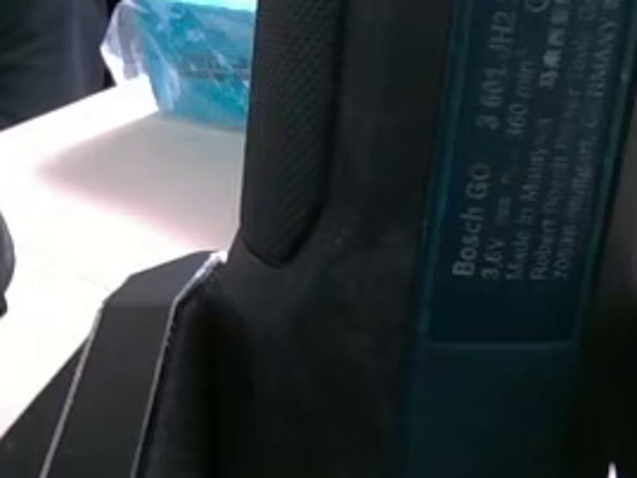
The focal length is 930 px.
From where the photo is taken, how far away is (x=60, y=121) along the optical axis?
28.66 inches

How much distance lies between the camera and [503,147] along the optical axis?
66 mm

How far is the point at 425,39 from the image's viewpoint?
64 millimetres

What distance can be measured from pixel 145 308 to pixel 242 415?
12 mm

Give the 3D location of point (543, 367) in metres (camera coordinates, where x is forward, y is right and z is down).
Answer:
(0.072, 0.017, 0.010)

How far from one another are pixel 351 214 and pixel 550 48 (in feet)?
0.060

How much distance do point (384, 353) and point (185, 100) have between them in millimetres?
639

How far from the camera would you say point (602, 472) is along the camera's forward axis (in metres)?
0.080

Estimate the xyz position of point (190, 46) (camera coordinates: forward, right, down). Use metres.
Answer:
(0.664, -0.091, -0.137)

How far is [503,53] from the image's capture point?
6.4 cm

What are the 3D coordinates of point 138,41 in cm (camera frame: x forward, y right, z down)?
(70.4, -13.6, -14.9)

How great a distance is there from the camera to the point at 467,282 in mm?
69

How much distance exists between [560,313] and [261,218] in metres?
0.024

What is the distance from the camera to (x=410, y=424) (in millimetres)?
72

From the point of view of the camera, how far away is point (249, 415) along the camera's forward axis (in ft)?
0.259

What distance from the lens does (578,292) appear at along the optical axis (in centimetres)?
7.1

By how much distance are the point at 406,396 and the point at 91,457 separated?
0.079ft

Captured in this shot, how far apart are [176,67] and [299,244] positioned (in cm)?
63.3
